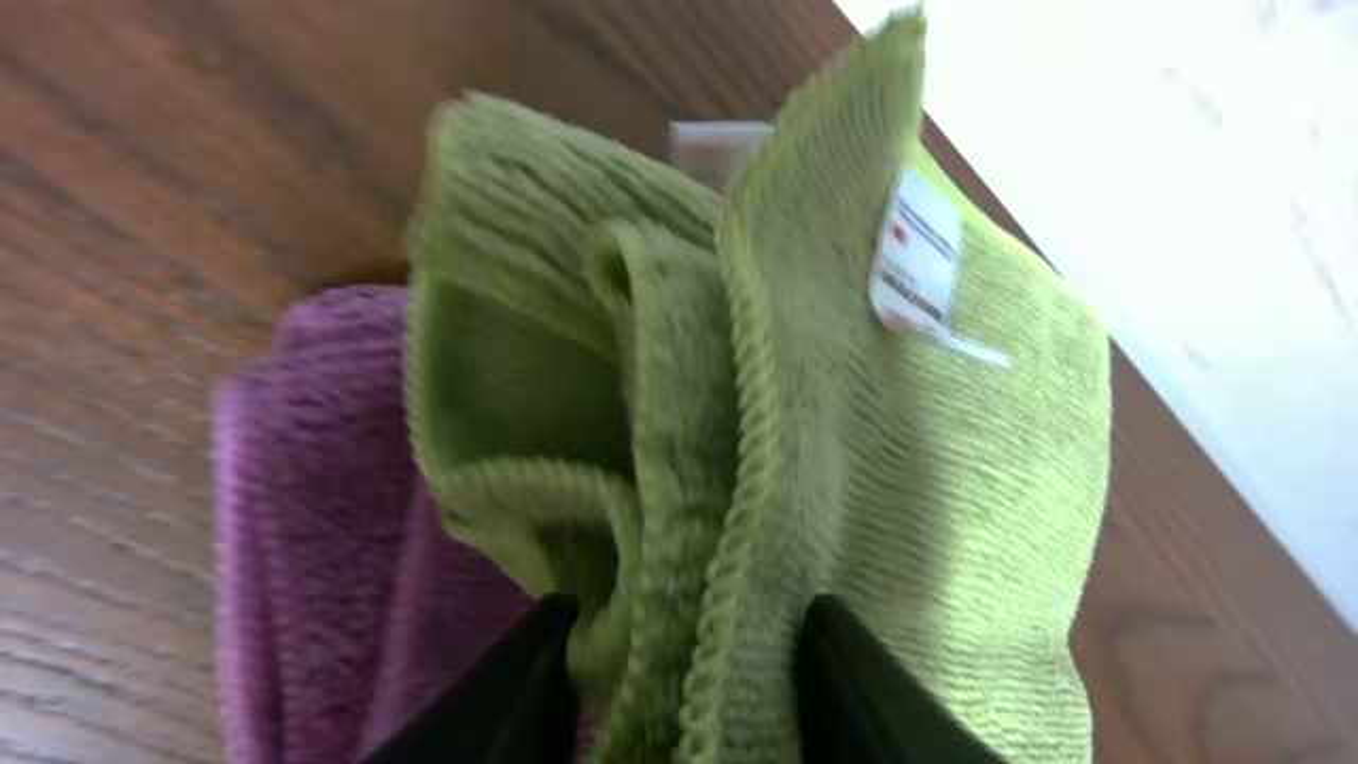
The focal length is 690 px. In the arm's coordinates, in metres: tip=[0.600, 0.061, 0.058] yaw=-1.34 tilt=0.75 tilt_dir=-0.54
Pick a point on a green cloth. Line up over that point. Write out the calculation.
Green cloth: pixel (709, 453)
Where the gripper would land: (677, 627)
Error right in the image ≈ -0.005 m, ignoring height (the point only appears right of the landing spot because of the viewpoint)
Error up in the image ≈ 0.025 m
Image right, in the arm's axes = (cos(yaw), sin(yaw)) = (cos(-1.34), sin(-1.34)) = (0.229, -0.973)
Image up, in the arm's axes = (-sin(yaw), cos(yaw)) = (0.973, 0.229)
Move = error right × image right + error up × image up = -0.005 × (0.229, -0.973) + 0.025 × (0.973, 0.229) = (0.023, 0.011) m
New position = tip + move = (0.600, 0.061) + (0.023, 0.011) = (0.623, 0.072) m
Length of the move = √(0.023² + 0.011²) = 0.025 m
Lined up already (within 0.02 m)? 0.025 ≥ 0.02, so no
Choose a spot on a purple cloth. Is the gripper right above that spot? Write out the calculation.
Purple cloth: pixel (366, 605)
Where the gripper would land: (677, 627)
Error right in the image ≈ -0.033 m
Error up in the image ≈ -0.004 m
Image right, in the arm's axes = (cos(yaw), sin(yaw)) = (cos(-1.34), sin(-1.34)) = (0.229, -0.973)
Image up, in the arm's axes = (-sin(yaw), cos(yaw)) = (0.973, 0.229)
Move = error right × image right + error up × image up = -0.033 × (0.229, -0.973) + (-0.004) × (0.973, 0.229) = (-0.011, 0.031) m
New position = tip + move = (0.600, 0.061) + (-0.011, 0.031) = (0.589, 0.092) m
Length of the move = √((-0.011)² + 0.031²) = 0.033 m
Lined up (within 0.02 m)? 0.033 ≥ 0.02, so no
